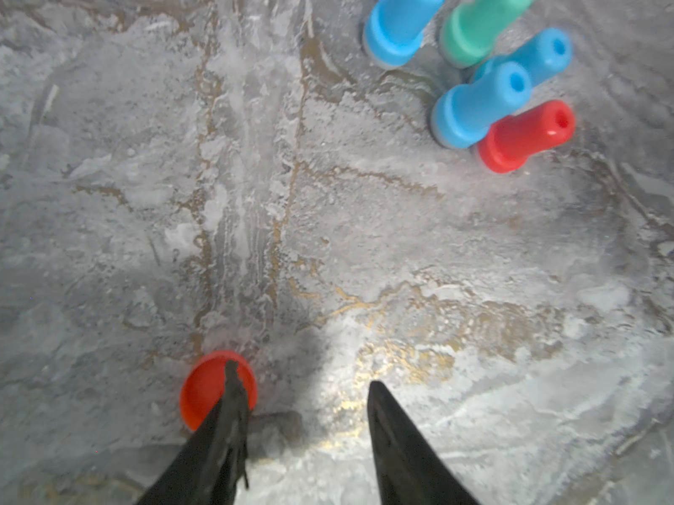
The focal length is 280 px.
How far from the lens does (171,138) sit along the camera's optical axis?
3.90 inches

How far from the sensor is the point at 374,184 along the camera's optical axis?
127mm

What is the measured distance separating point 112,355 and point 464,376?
14.7cm

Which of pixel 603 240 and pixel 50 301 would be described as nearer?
pixel 50 301

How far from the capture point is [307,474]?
116 millimetres

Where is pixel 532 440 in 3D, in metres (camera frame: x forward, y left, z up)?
(0.155, -0.094, -0.086)

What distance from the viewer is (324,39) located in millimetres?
120

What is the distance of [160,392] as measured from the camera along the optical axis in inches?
3.85

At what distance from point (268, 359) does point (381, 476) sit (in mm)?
51

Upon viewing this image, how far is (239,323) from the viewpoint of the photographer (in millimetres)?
107

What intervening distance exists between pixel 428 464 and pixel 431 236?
0.09 meters

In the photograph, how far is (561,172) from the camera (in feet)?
0.54

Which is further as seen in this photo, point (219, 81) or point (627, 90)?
point (627, 90)

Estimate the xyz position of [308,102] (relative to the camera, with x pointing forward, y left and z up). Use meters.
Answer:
(0.117, 0.013, 0.060)

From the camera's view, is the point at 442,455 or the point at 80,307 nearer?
the point at 80,307

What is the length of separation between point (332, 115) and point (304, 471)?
0.14 meters

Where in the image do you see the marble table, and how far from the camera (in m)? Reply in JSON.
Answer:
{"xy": [84, 174], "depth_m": 0.089}

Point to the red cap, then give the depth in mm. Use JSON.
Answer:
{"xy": [202, 394], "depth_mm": 99}

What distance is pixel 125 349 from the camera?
9.4 cm
